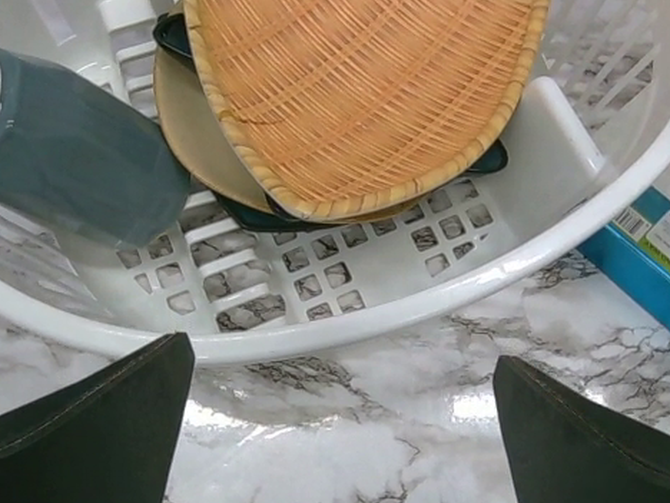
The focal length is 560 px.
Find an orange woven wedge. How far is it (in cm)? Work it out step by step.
Position in the image: (364, 70)
Endpoints: (202, 84), (524, 84)
Size in the image = 524 - 202 = 322 px
True size ≈ 18.5 cm
Depth = focal length · true size / size in the image = 560 · 18.5 / 322 = 32.2 cm
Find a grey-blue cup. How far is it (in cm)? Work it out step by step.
Position in the image: (62, 152)
Endpoints: (28, 214), (93, 84)
Size in the image = √((93 - 28)² + (214 - 84)²) = 145 px
True size ≈ 7.4 cm
Depth = focal length · true size / size in the image = 560 · 7.4 / 145 = 28.6 cm
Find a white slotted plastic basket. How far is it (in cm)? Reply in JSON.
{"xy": [202, 284], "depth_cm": 36.7}
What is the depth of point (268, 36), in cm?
34.1
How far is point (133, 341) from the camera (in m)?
0.20
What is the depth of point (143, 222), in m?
0.33
